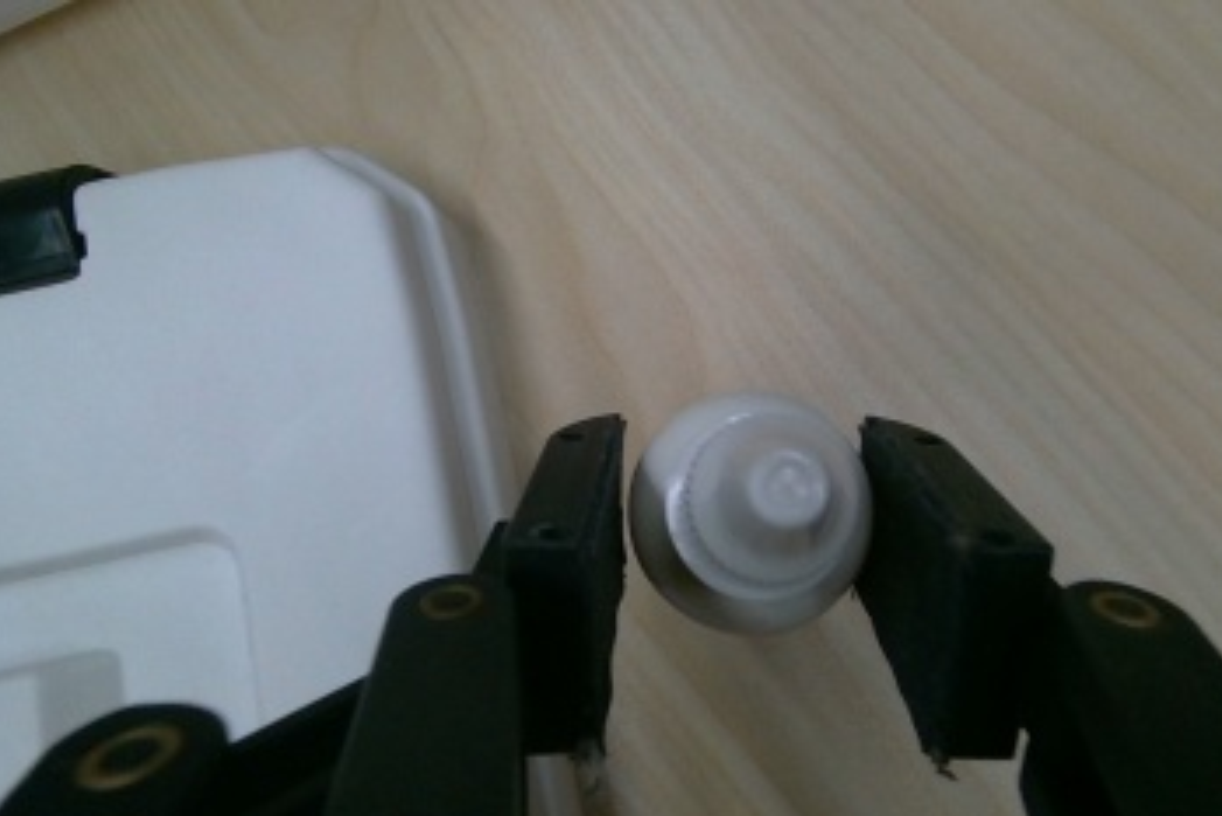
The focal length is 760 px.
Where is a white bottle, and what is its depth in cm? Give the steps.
Position in the image: (751, 495)
Edge pixels: (751, 393), (751, 632)
Apparent span = 632 − 393 = 239 px
True span ≈ 2.8 cm
Depth = focal length × true span ÷ apparent span = 760 × 2.8 ÷ 239 = 8.9 cm
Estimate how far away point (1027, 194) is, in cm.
15.4
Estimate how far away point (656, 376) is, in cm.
14.9
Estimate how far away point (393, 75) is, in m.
0.160
